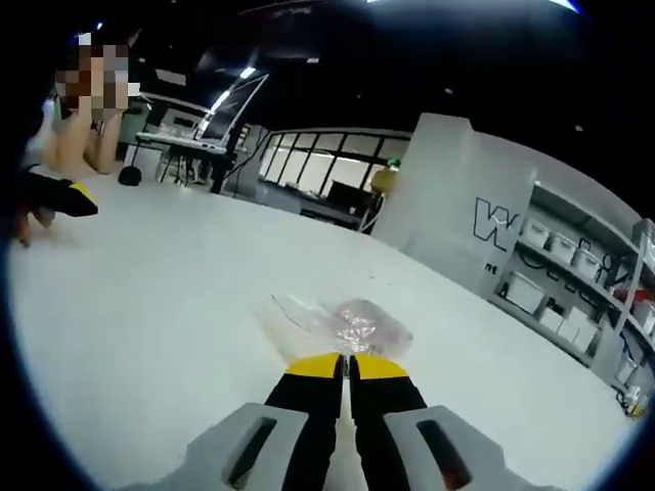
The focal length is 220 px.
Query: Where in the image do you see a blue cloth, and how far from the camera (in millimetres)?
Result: no blue cloth visible
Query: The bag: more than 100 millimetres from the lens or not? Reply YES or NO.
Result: YES
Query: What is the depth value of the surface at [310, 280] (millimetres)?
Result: about 279 millimetres
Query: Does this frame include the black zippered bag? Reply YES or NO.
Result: NO
